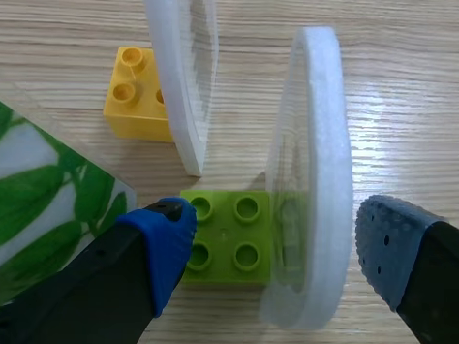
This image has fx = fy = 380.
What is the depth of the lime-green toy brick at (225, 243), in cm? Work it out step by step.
Physical span ≈ 3.3 cm
Opposite edges: (224, 191), (227, 284)
Span in the image = √((227 - 224)² + (284 - 191)²) = 93 px
Distance = focal length · physical span / span in the image = 380 · 3.3 / 93 = 13.5 cm
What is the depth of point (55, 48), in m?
0.173
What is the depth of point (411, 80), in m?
0.178
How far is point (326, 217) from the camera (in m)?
0.070
